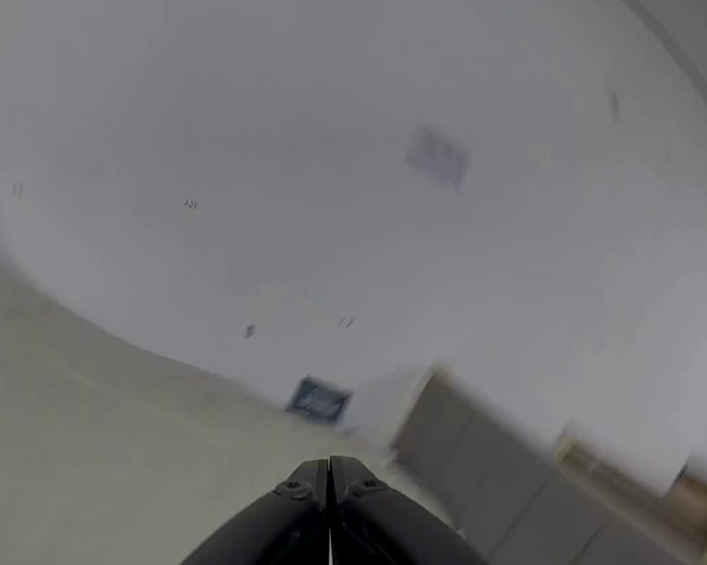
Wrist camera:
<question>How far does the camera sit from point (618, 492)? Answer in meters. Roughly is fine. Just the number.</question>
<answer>1.1</answer>
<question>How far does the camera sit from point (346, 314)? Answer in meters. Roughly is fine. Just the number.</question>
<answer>1.3</answer>
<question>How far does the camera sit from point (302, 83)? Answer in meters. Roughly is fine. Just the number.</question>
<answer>1.2</answer>
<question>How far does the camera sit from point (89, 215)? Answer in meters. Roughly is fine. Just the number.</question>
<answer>1.0</answer>
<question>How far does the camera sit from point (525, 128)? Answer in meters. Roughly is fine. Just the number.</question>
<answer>1.4</answer>
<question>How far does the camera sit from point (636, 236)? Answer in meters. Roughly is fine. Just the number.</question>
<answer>1.6</answer>
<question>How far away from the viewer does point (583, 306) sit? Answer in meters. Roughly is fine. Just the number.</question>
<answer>1.5</answer>
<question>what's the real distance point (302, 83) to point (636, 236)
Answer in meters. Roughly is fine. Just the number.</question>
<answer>1.7</answer>
